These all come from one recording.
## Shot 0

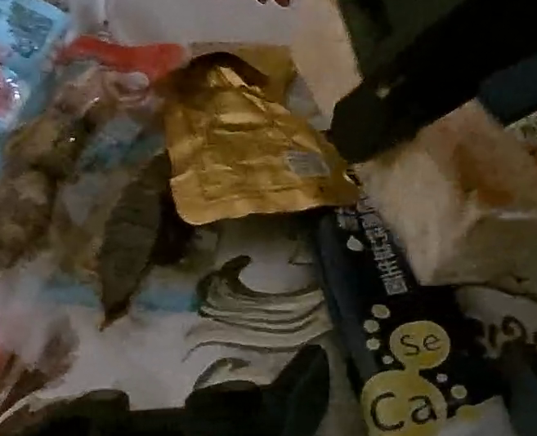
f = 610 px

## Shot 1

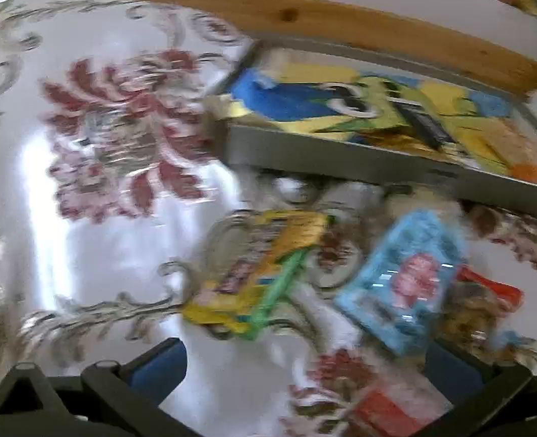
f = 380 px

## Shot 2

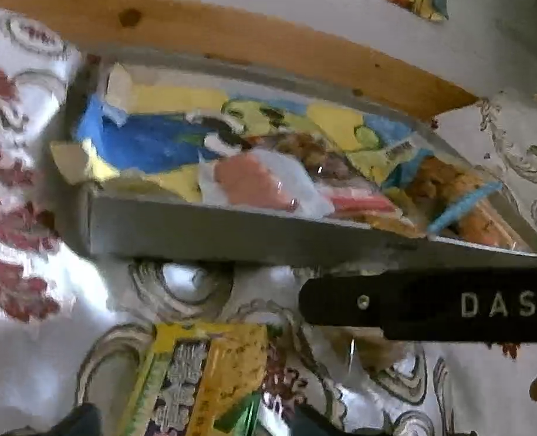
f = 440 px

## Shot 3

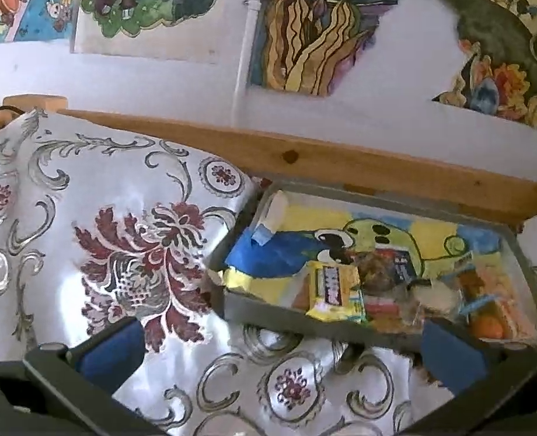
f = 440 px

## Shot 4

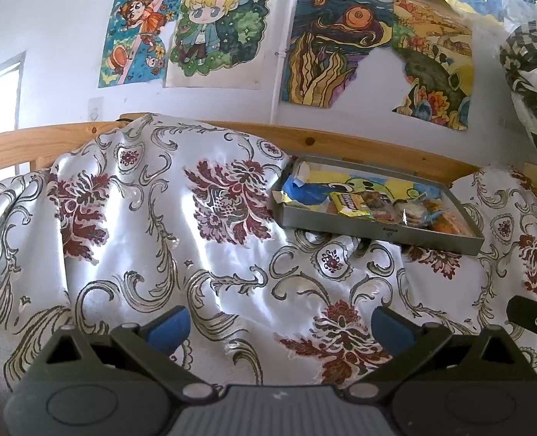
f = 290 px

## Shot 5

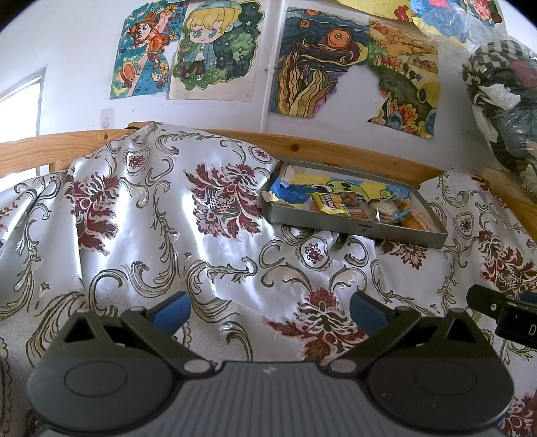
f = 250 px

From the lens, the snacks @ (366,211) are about 16.9 in away.
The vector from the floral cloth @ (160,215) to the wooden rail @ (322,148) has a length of 18.0 in.
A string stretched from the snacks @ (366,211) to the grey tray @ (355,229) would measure 1.7 in.
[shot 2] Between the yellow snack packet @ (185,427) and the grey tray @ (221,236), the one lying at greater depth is the grey tray.
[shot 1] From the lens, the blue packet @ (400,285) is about 8.4 in away.
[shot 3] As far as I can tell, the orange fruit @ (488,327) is 15.3 in from the camera.
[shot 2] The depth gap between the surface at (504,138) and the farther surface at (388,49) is 4.7 in.
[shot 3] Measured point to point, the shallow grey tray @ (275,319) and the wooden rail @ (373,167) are 11.7 in apart.
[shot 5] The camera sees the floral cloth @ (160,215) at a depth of 12.9 in.
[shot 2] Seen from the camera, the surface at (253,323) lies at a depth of 7.2 in.
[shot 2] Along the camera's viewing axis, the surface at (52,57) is 10.4 in out.
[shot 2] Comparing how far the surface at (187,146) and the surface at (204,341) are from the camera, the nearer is the surface at (204,341).
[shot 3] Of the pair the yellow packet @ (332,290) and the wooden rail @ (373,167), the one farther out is the wooden rail.
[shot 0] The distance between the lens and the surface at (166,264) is 7.5 in.
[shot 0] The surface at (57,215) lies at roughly 7.9 in from the camera.
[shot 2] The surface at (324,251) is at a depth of 9.1 in.
